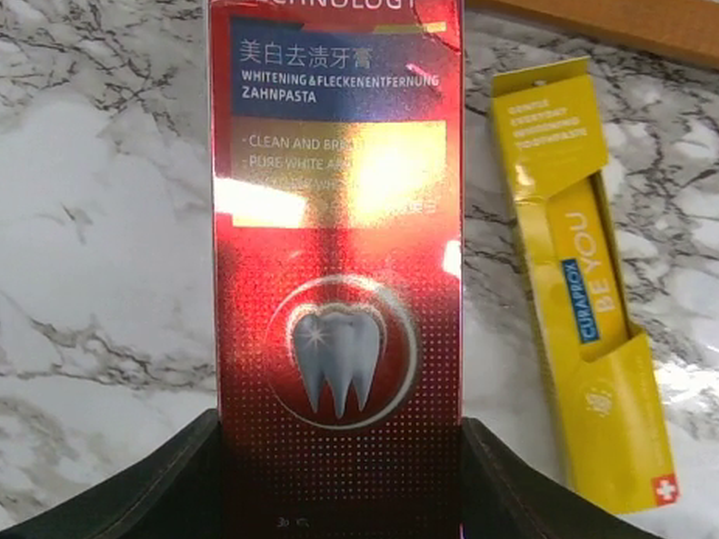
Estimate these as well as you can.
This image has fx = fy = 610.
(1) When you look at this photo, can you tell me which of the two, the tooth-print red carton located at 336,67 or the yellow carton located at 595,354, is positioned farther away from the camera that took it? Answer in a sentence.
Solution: Comparing how far the tooth-print red carton located at 336,67 and the yellow carton located at 595,354 are from the camera, the farther is the yellow carton.
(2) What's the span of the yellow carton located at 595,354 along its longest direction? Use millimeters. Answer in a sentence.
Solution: End to end, the yellow carton located at 595,354 spans about 166 mm.
